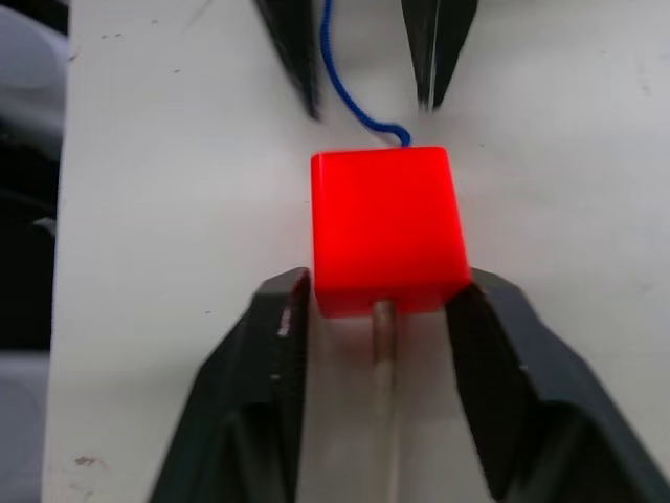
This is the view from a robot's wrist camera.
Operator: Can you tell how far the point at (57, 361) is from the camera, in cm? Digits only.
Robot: 9.4
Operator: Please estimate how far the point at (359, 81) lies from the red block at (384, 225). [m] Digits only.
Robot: 0.054
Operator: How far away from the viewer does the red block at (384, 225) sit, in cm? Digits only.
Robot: 8.1
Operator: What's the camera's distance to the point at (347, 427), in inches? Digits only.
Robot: 3.4
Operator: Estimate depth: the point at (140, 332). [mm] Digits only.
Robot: 97
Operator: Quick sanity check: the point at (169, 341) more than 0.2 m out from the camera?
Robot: nope
